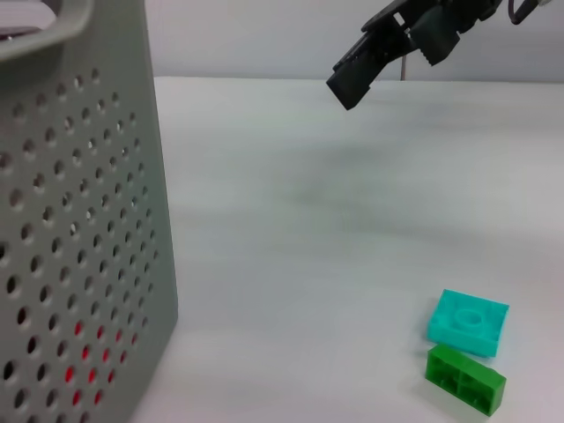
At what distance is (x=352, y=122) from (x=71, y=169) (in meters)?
0.43

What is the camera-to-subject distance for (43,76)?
14.8 cm

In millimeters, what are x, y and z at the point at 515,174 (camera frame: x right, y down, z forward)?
(190, -32, 431)

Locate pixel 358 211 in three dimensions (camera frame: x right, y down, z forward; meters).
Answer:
(0.059, -0.003, 0.387)

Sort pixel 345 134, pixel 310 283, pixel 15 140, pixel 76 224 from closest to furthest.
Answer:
pixel 15 140, pixel 76 224, pixel 310 283, pixel 345 134

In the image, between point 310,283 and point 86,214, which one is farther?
point 310,283

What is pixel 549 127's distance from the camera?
1.717ft

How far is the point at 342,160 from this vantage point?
472 mm

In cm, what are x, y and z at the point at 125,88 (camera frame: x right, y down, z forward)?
(-5.4, -4.5, 19.4)

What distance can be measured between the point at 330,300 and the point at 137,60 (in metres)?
0.16

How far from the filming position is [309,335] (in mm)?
271

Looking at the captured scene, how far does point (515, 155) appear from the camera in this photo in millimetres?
466

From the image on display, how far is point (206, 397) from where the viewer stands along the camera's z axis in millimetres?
238

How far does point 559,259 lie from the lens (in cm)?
32.2

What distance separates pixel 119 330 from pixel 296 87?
548 mm

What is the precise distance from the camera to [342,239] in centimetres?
35.4

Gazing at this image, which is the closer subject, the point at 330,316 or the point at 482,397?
the point at 482,397

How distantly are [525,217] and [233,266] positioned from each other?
0.661 feet

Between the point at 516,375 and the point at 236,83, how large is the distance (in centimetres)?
57.4

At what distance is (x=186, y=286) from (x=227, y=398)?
9.2 centimetres

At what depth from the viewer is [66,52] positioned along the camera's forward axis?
0.16 m

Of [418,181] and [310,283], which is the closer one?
[310,283]

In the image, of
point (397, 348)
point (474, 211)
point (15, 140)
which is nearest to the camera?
point (15, 140)
